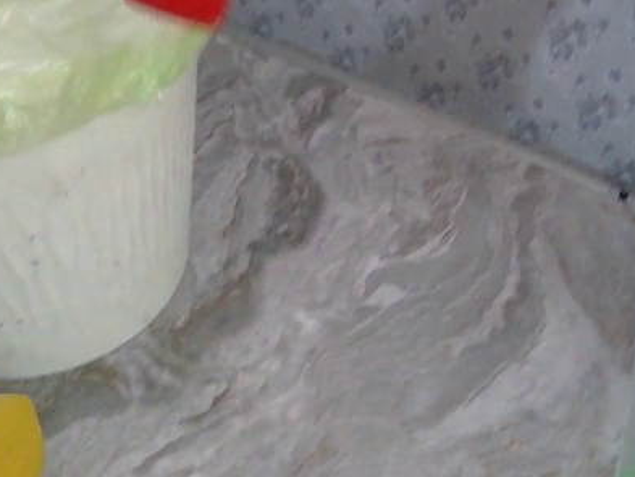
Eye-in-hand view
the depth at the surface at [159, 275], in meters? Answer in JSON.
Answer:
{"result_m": 0.445}
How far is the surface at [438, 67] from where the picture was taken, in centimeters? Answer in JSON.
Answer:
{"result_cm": 70.2}
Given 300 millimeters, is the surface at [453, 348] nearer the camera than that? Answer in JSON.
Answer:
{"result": false}
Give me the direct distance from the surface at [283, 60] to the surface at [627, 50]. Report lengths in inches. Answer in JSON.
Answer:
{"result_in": 14.0}
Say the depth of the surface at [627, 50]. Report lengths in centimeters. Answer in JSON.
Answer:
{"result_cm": 59.0}
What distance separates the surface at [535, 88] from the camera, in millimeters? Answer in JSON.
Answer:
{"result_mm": 663}
